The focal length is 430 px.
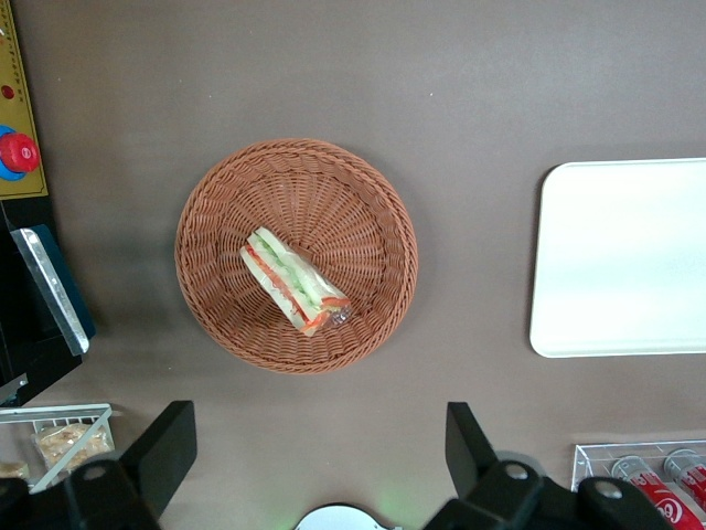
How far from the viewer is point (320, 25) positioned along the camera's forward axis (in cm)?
49.2

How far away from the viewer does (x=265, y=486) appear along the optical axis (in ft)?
2.209

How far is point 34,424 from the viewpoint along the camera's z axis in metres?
0.632

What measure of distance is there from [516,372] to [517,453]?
13.9 cm

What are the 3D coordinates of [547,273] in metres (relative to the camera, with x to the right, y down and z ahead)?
(0.254, 0.003, 0.566)

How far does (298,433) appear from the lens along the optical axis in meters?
0.645

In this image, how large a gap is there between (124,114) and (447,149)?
1.308 feet

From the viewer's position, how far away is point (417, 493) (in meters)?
0.674

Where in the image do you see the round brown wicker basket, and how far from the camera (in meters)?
[221,221], 0.543 meters

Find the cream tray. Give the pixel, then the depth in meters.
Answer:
(618, 255), 0.560 meters

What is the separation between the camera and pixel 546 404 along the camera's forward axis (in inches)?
24.68

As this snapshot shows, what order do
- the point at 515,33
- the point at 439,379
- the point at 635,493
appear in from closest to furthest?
the point at 635,493 < the point at 515,33 < the point at 439,379

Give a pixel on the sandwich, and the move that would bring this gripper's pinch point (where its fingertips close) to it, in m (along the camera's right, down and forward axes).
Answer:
[292,283], offset (-0.058, -0.039, 0.314)

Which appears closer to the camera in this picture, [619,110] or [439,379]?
[619,110]

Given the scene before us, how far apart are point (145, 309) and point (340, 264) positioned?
11.10 inches

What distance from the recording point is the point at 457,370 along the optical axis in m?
0.613

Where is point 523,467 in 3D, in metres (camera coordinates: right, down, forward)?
(0.041, 0.048, 0.104)

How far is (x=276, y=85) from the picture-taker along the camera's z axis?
1.671ft

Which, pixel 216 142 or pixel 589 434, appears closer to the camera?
pixel 216 142

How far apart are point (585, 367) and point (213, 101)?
24.15 inches
